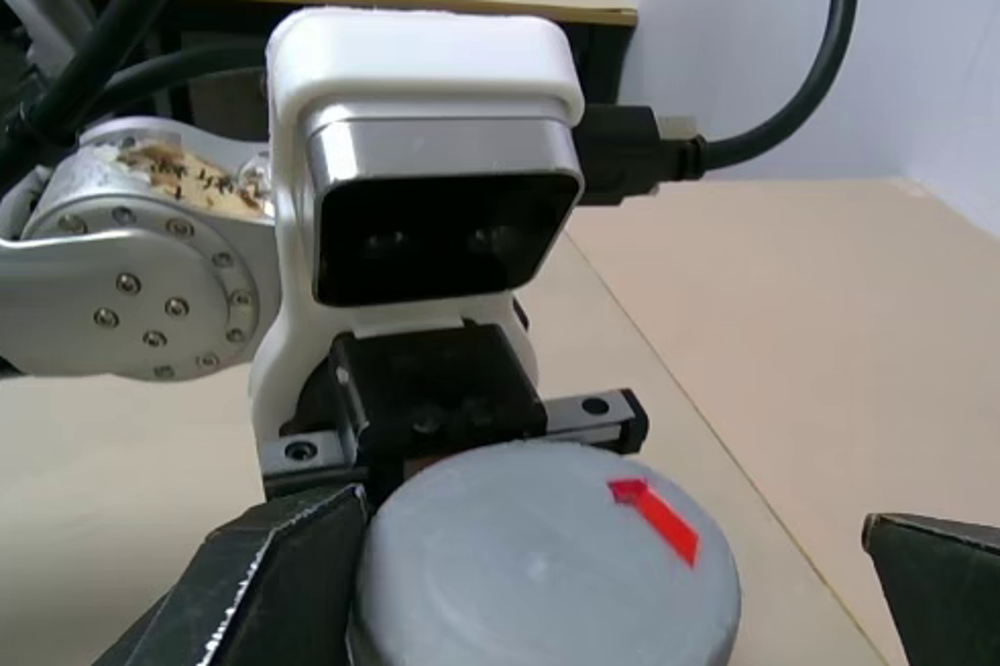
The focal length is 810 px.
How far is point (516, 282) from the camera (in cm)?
14.8
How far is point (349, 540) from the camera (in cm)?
9.7
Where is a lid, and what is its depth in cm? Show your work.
Location: (546, 579)
Edges: (361, 607), (738, 607)
Size in pixels = 738 - 361 = 377 px
True size ~ 4.5 cm
Distance from the camera = focal length * true size / size in pixels = 810 * 4.5 / 377 = 9.7 cm
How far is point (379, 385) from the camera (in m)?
0.14
